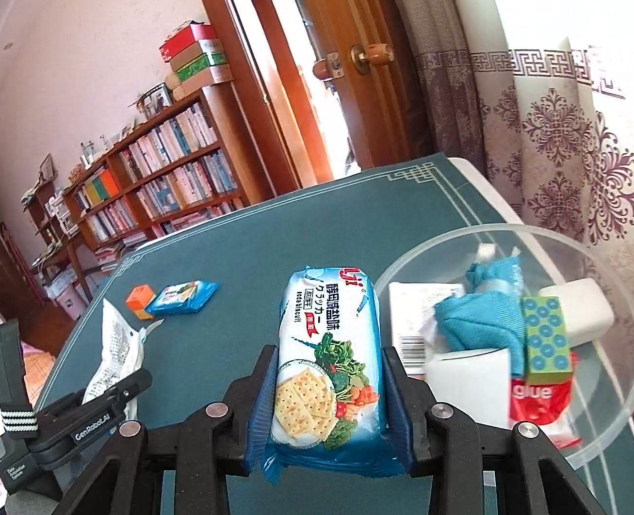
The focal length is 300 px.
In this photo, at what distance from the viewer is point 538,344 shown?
0.447 feet

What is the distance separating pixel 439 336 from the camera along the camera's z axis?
0.560ft

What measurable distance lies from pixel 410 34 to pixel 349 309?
91.0 cm

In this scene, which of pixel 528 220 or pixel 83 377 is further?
pixel 528 220

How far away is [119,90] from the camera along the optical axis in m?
1.287

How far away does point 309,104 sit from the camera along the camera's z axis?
225.5 cm

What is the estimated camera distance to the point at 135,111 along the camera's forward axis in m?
1.345

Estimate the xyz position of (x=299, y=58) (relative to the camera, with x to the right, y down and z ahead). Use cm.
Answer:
(-16.6, -169.4, 212.8)

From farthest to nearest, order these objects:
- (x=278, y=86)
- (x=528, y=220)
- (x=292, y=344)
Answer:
1. (x=278, y=86)
2. (x=528, y=220)
3. (x=292, y=344)

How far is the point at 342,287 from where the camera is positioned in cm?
12.7

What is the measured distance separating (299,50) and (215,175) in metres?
1.667

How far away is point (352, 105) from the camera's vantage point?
0.549m

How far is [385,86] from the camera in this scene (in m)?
0.649

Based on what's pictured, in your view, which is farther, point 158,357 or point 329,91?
point 329,91

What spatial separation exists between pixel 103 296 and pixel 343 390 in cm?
65.1

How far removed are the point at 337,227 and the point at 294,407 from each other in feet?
1.093

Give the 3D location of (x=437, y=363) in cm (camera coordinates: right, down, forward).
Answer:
(6.3, 5.5, 14.0)

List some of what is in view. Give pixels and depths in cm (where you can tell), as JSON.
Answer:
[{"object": "blue cloth", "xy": [477, 320], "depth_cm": 15.1}, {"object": "patterned green block", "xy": [547, 342], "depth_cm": 13.4}, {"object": "blue cracker pack", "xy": [327, 364], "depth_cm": 10.3}, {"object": "clear plastic bowl", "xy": [617, 408]}]
